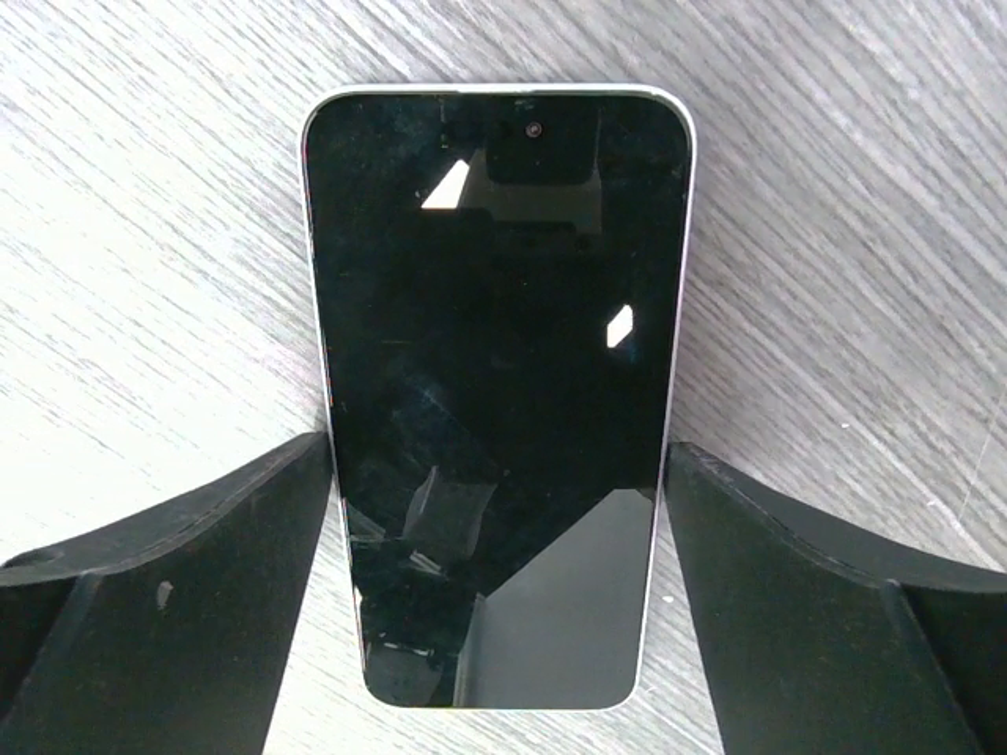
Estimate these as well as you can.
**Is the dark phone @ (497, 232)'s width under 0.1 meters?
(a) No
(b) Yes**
(b) Yes

